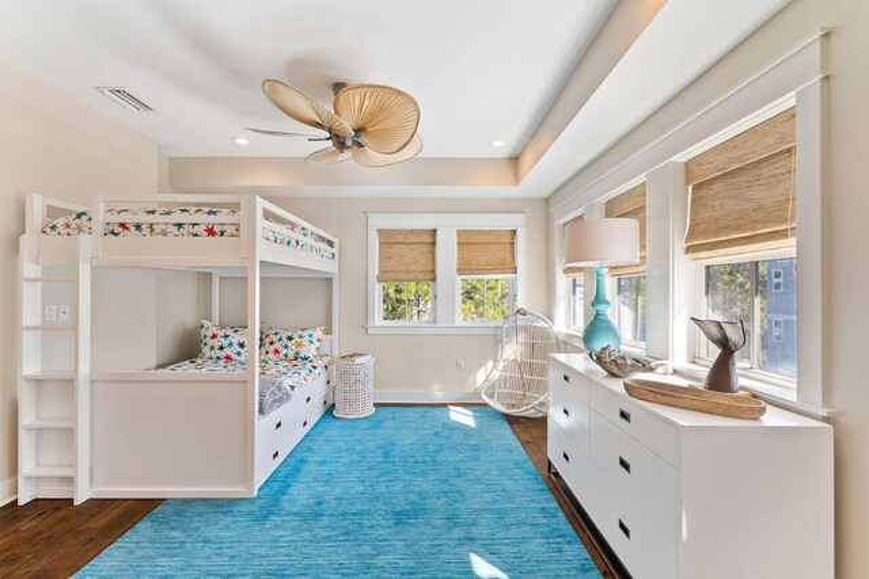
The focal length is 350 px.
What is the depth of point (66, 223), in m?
2.18
